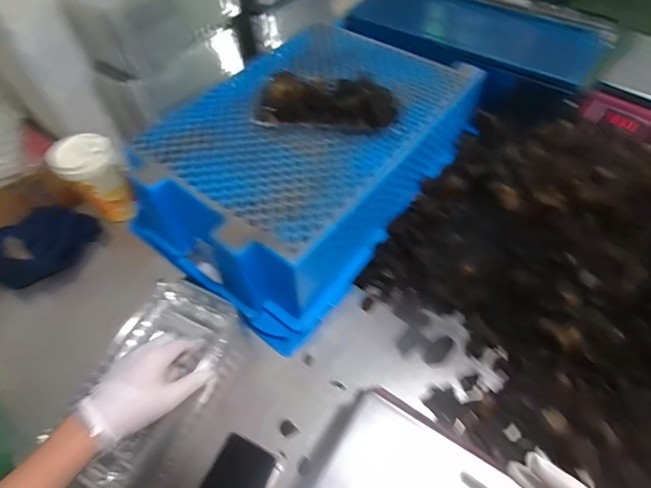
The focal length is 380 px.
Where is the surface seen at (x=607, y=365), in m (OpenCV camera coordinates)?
(0.346, 0.149, 0.461)

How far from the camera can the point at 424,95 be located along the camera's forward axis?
2.052 feet

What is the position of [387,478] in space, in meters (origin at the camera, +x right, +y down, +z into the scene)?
(0.062, 0.232, 0.372)

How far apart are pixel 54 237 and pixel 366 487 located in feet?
2.10

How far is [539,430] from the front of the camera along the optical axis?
0.47 m

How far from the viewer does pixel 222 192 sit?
0.53 meters

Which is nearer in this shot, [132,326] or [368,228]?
[132,326]

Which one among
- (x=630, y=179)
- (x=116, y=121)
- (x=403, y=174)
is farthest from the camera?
(x=116, y=121)

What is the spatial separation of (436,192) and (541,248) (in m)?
0.22

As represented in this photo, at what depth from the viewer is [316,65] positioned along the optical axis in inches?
26.47

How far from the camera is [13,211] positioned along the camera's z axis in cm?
72.7

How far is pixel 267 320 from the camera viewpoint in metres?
0.56

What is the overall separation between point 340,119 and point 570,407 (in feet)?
1.65

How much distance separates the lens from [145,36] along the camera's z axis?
1.894ft

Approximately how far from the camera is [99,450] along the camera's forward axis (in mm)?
346

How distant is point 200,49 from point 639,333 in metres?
0.79

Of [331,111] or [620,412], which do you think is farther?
[331,111]

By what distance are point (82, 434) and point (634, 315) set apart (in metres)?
0.60

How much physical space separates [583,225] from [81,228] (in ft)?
2.58

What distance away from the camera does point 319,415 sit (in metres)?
0.51

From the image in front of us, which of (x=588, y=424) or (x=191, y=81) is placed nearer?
(x=588, y=424)

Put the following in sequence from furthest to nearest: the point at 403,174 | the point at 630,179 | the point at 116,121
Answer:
the point at 116,121 > the point at 403,174 > the point at 630,179

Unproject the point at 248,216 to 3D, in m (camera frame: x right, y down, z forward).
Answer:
(-0.102, -0.036, 0.496)
